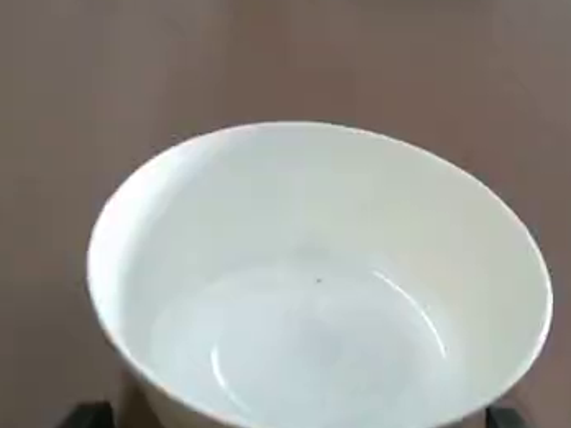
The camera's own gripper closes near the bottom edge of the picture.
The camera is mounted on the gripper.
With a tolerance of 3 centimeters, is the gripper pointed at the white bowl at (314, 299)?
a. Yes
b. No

a

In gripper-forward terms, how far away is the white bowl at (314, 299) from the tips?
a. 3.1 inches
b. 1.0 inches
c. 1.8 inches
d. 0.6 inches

c

